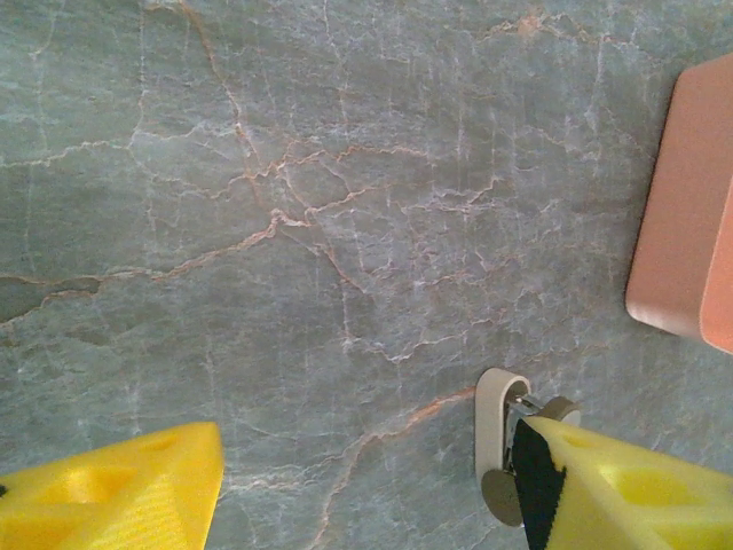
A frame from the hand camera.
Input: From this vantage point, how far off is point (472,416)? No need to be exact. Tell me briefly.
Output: The camera is separated from point (472,416) by 214 mm.
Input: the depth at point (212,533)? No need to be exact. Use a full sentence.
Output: The distance from the camera to point (212,533) comes out to 146 mm.
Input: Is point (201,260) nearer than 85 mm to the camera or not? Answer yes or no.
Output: no
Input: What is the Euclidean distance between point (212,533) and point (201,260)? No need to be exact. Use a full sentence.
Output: The direct distance between point (212,533) and point (201,260) works out to 90 mm.
